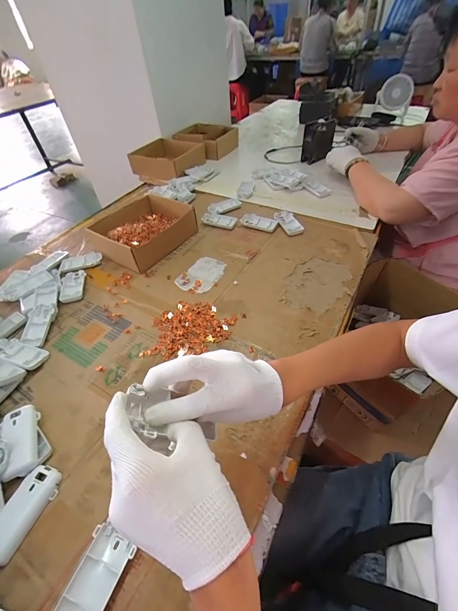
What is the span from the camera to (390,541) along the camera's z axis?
35.8 centimetres

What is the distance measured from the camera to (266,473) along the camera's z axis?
364mm

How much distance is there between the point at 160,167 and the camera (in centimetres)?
90.4

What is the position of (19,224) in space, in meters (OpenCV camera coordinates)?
(-1.599, -0.620, 2.149)

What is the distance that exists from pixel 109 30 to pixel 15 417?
1108 millimetres

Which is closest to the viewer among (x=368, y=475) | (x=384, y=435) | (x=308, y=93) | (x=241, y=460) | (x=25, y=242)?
(x=241, y=460)

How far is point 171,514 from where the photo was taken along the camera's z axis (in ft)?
0.59

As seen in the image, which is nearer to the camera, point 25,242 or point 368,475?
point 368,475

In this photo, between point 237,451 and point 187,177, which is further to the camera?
point 187,177

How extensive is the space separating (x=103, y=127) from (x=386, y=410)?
1.39 meters

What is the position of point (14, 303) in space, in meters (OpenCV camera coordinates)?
(-0.452, -0.003, 0.595)

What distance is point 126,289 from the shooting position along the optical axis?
600mm

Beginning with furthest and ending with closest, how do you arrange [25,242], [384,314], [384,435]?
[25,242] > [384,314] > [384,435]

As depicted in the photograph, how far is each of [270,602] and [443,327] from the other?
525 mm

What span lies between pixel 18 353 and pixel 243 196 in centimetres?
66.1

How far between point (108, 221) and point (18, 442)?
501 millimetres

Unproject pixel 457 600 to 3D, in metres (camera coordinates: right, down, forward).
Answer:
(0.209, 0.270, 0.258)

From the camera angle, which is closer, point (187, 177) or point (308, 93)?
point (187, 177)

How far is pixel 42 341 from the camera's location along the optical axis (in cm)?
51.2

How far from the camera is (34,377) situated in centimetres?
47.3

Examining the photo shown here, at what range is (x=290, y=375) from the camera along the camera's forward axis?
0.33m

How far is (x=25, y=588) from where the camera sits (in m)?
0.30

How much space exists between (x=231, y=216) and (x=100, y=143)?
2.766 ft
